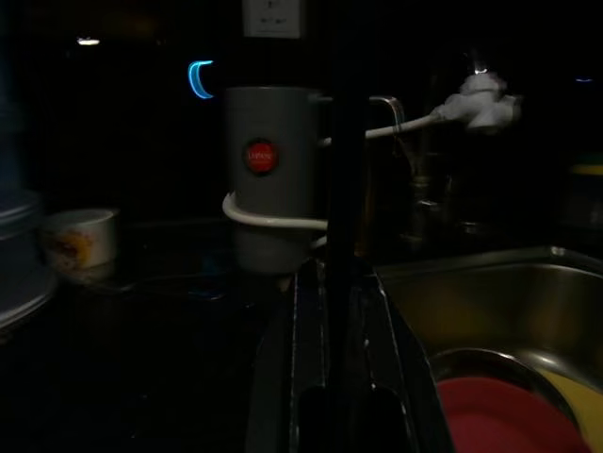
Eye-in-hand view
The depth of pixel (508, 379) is 47cm.
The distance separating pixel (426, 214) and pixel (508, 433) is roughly 33cm.
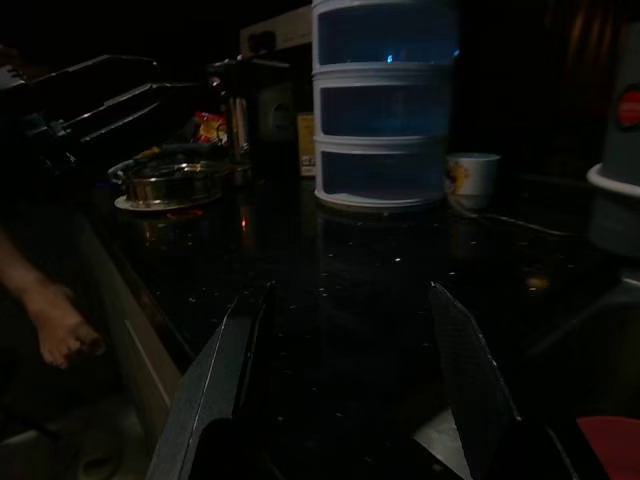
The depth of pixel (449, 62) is 64cm.
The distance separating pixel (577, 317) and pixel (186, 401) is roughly 37cm.
